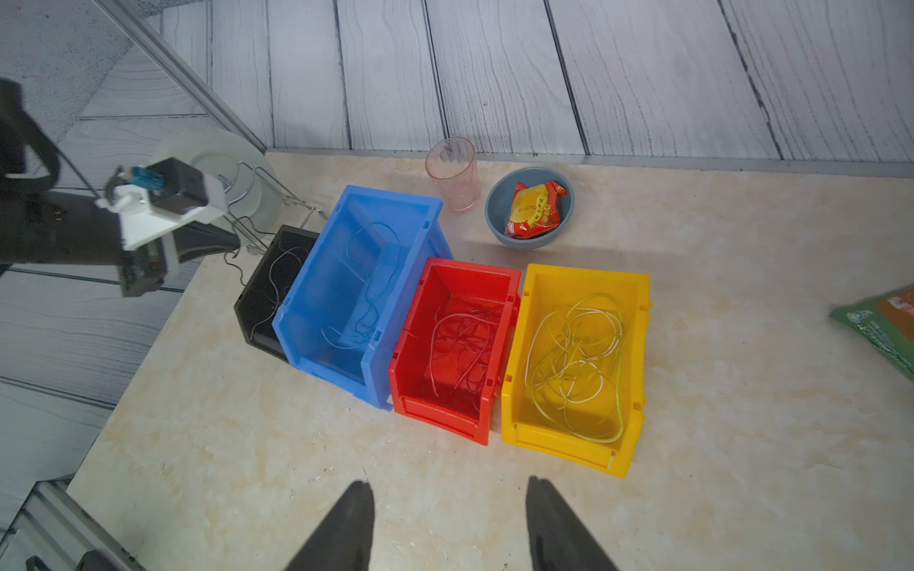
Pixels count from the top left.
<question>hmm, the blue bowl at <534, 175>... left of my hand or right? Answer in JSON.</question>
<answer>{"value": "right"}</answer>
<question>How far ahead of the fingertips, along the gripper's axis, is the blue bowl? (in cm) No need to be exact. Answer in JSON.</question>
<answer>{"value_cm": 42}</answer>
<question>Does the TCP fall short of the blue bin at <341, 316> after 60 centimeters along its heading? Answer in JSON.</question>
<answer>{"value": false}</answer>
<question>which way to nudge the arm for the yellow bin at <557, 288>, left or right
Answer in JSON.</question>
<answer>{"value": "right"}</answer>
<question>Work out how far left or right the blue bin at <341, 316> is from the claw. (in cm) No need to be exact. Answer in JSON. Use signs: + is right.</question>
<answer>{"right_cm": -17}</answer>
